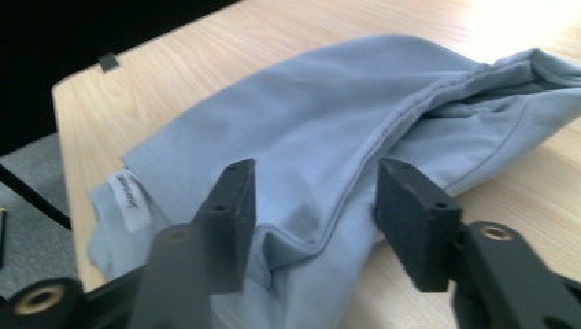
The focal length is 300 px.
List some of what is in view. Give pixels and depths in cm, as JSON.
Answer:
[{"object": "white label", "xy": [128, 200], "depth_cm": 18.2}]

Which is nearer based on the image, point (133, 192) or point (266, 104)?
point (133, 192)

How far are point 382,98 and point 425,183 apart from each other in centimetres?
13.3

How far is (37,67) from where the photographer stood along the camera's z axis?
110.5cm

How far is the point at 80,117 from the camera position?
12.06 inches

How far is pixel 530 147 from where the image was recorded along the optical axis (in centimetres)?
16.3

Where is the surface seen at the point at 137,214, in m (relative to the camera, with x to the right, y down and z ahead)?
(-0.091, 0.030, 0.177)

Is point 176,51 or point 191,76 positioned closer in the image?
point 191,76

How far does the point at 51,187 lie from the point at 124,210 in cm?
144.7

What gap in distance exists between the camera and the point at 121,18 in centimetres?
113.3

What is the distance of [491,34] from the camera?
0.27 meters

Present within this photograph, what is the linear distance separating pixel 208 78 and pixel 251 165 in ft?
0.77

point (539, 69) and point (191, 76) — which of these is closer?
point (539, 69)

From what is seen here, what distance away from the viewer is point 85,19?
1.08 meters

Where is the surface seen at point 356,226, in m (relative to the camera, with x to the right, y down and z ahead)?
(0.027, 0.025, 0.120)

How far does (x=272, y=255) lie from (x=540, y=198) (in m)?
0.14

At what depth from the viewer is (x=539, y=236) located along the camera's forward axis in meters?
0.14

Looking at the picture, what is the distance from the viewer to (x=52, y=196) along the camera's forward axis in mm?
1240
